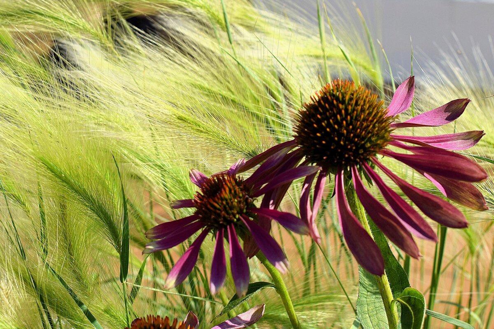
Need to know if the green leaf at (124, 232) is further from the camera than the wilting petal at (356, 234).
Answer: Yes
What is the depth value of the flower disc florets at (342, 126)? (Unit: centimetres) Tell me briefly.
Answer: Along the camera's viewing axis, the flower disc florets at (342, 126) is 27.1 cm out.
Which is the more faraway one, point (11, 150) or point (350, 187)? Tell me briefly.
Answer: Of point (11, 150) and point (350, 187), the one sitting further away is point (11, 150).
